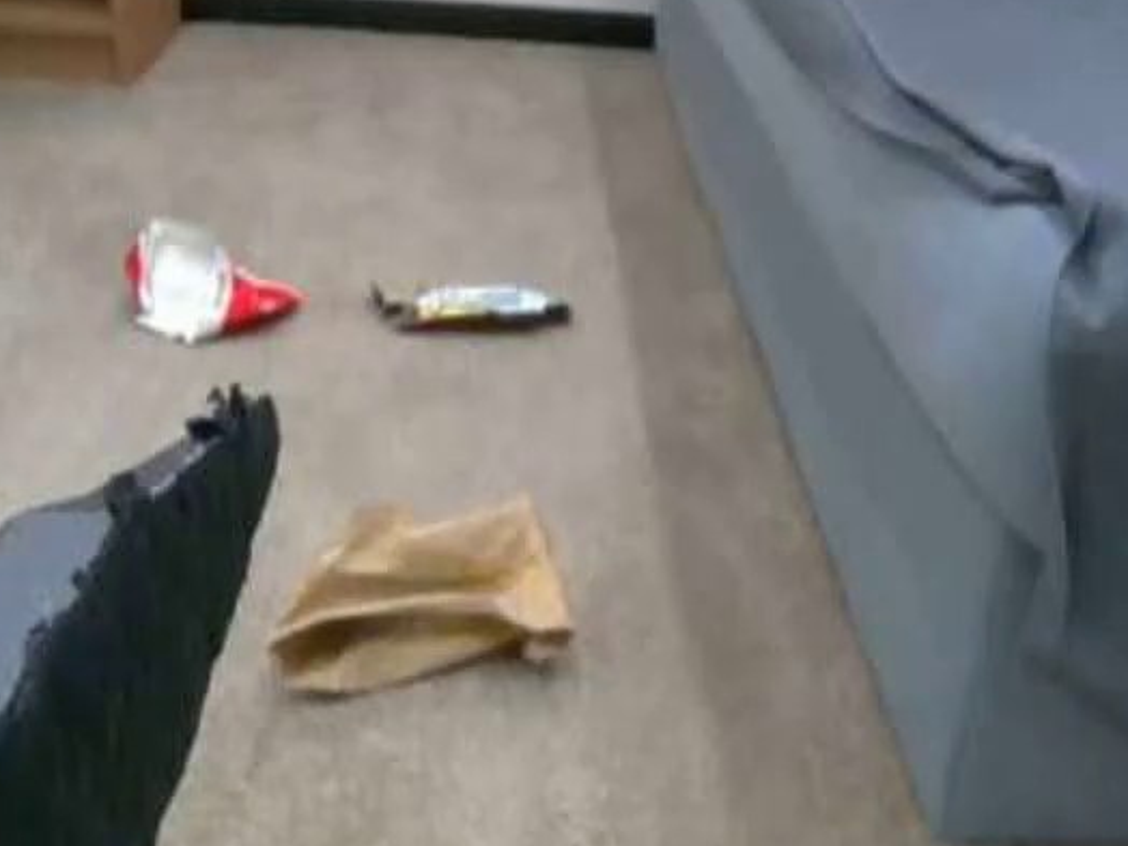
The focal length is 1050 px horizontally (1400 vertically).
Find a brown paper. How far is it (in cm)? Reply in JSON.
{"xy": [401, 603], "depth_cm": 66.7}
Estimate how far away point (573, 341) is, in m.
1.06
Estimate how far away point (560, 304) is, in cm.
107.6
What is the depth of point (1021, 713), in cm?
57.9
